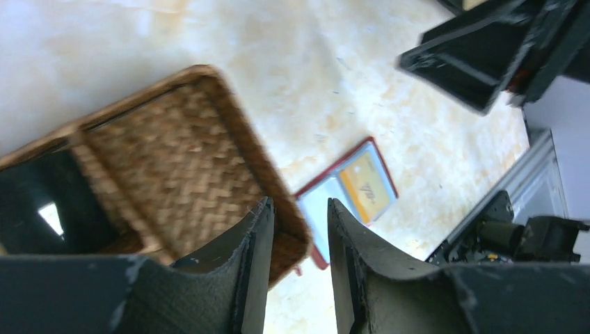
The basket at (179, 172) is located 7.3in from the end effector's fingertips.
